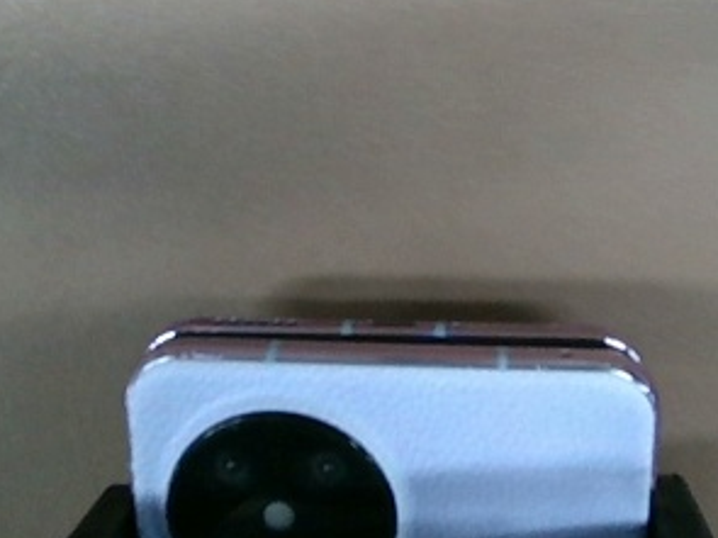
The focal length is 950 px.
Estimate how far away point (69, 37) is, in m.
0.152
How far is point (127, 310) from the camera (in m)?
0.162
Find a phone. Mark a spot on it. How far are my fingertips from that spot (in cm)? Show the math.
Where the fingertips would meet: pixel (396, 507), depth ≈ 16.4 cm
Phone: pixel (395, 514), depth ≈ 13.4 cm
Forward = object depth − fingertip depth = 13.4 − 16.4 = -3.0 cm
Right of the fingertips ≈ 0.2 cm
Down from the fingertips ≈ -1.0 cm
Straight-line distance = √(forward² + right² + down²) = √((-3.0)² + 0.2² + (-1.0)²) = 3.2 cm
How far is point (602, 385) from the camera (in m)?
0.132
